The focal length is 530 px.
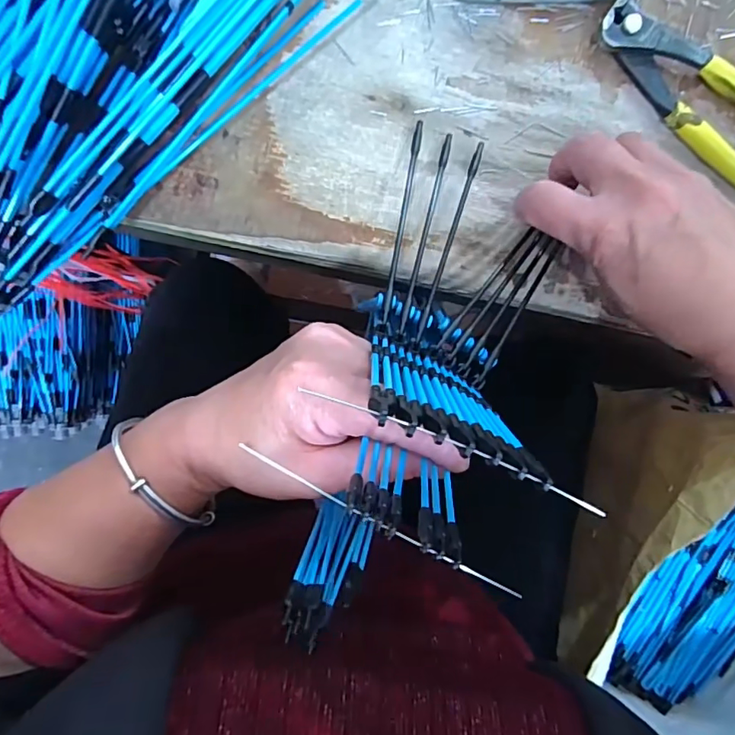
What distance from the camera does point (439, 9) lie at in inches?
11.16

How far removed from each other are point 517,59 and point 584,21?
0.044 meters

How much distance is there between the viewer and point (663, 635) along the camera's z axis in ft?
1.965

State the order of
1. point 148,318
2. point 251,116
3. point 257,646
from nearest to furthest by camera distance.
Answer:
point 257,646 → point 251,116 → point 148,318

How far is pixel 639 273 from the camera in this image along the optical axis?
8.60 inches

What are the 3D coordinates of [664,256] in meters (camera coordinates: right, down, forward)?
(0.123, -0.046, 0.211)

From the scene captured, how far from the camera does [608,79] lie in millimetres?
290

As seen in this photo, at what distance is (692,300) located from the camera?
21.1 centimetres

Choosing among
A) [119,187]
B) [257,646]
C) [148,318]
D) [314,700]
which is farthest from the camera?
[148,318]

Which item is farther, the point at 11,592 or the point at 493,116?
the point at 493,116

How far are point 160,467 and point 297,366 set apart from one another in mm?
83

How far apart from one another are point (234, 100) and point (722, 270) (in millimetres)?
240

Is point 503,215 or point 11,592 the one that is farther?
point 503,215

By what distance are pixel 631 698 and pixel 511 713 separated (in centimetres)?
59.6

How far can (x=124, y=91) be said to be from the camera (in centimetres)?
25.2

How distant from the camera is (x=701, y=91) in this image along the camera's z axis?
0.965ft

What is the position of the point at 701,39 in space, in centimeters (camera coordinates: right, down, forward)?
(19.2, -18.9, 29.4)

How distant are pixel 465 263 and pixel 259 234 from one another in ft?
0.357

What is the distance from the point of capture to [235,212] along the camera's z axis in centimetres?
27.2

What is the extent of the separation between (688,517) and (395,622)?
0.765 feet

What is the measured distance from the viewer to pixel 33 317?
61.0cm

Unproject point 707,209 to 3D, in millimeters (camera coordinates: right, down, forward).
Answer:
(143, -67, 215)

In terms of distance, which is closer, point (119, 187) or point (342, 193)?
point (119, 187)
